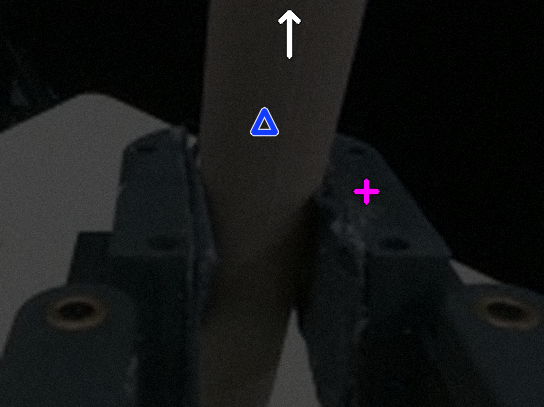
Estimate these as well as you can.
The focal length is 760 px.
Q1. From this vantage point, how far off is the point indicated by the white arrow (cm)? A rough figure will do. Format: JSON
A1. {"estimate_cm": 7}

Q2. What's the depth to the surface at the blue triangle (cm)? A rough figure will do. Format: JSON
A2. {"estimate_cm": 8}

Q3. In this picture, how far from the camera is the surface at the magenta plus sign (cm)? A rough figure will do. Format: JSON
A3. {"estimate_cm": 9}

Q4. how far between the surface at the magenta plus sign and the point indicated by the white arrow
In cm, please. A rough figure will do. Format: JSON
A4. {"estimate_cm": 3}

